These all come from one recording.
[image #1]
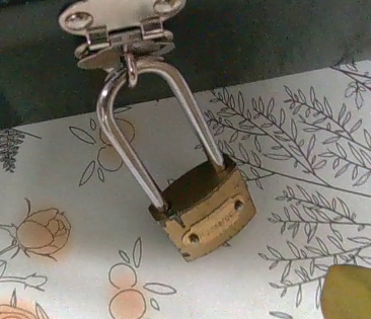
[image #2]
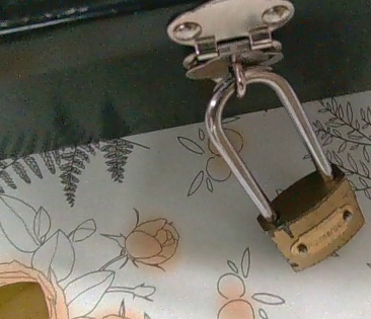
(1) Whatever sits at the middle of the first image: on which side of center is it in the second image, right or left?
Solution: Right.
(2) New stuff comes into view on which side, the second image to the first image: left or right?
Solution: Right.
